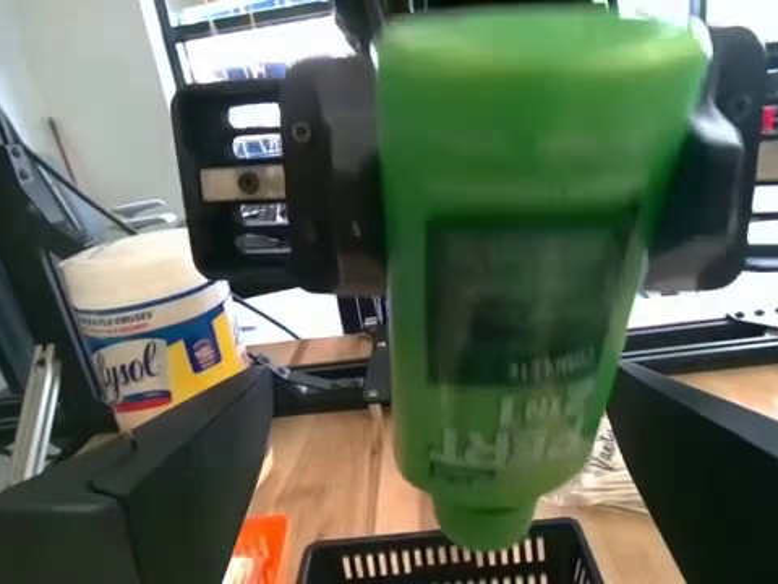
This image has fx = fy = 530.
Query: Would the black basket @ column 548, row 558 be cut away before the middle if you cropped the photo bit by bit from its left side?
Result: no
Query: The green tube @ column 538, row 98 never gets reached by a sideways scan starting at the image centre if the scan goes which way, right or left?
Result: left
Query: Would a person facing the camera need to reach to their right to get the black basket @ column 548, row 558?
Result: no
